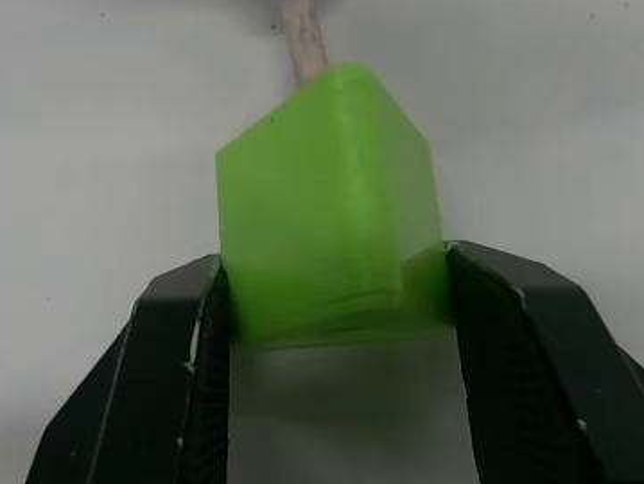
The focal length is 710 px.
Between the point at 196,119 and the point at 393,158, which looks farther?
the point at 196,119

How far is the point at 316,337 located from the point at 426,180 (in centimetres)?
2.8

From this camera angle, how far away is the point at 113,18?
11.3 cm

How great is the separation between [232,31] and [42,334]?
5.6 cm

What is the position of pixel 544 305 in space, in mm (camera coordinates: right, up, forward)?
(23, -7, 75)

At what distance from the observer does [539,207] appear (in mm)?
110

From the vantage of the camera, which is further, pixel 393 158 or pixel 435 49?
pixel 435 49

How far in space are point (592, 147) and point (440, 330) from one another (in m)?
0.042

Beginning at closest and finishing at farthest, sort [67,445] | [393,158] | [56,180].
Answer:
[67,445]
[393,158]
[56,180]

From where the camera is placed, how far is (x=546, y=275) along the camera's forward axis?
83 millimetres

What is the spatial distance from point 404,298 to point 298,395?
0.030m

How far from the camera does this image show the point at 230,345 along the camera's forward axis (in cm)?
9.2

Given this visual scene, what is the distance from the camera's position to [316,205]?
8.2 centimetres

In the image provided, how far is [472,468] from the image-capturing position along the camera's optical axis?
0.319ft

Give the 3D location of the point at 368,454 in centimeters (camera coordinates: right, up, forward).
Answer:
(0.6, -2.9, 9.8)

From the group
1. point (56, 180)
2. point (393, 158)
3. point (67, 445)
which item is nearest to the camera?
point (67, 445)

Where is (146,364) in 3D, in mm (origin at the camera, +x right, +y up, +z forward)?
(-17, -12, 68)

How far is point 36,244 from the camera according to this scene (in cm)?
10.3

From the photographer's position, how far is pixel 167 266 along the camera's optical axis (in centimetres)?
10.3

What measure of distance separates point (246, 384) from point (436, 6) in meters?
0.069

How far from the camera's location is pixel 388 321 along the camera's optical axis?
8.4 cm

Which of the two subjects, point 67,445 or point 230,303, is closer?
point 67,445

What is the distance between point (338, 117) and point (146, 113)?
4.1cm
